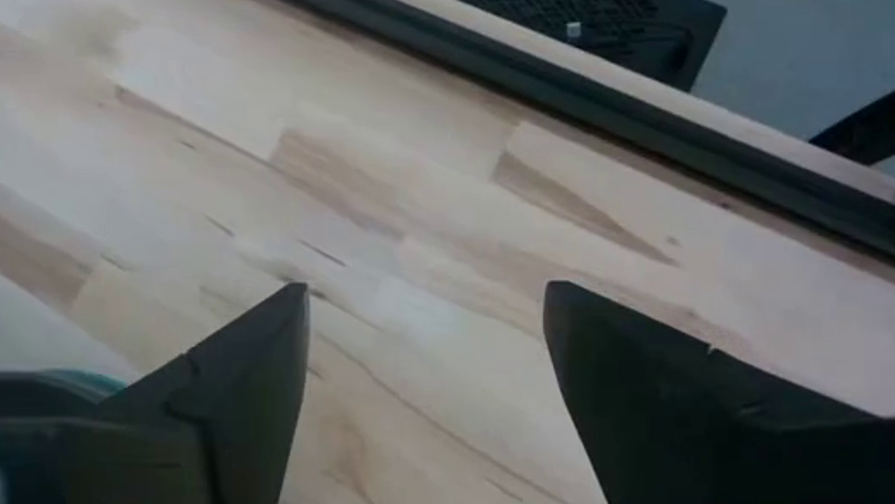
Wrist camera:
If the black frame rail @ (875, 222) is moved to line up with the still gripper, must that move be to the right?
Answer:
nope
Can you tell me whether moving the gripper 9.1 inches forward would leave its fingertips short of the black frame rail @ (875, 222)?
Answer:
nope
